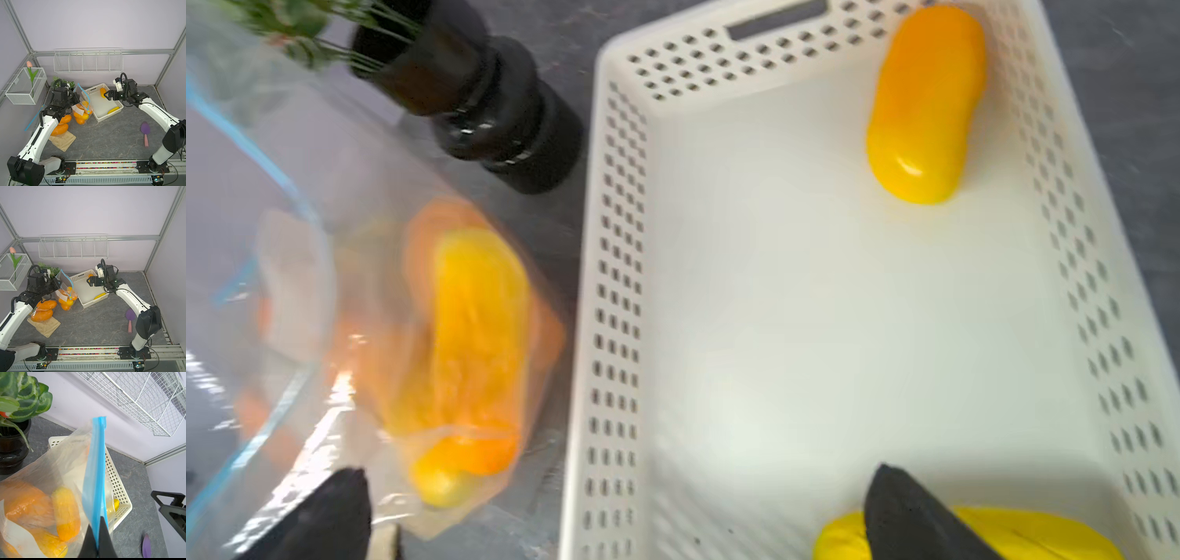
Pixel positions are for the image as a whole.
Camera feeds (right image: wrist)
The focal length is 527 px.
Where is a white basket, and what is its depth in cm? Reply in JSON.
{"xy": [612, 234], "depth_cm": 35.5}
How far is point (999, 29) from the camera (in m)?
0.307
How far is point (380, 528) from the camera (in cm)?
43.0
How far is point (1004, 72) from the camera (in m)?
0.309
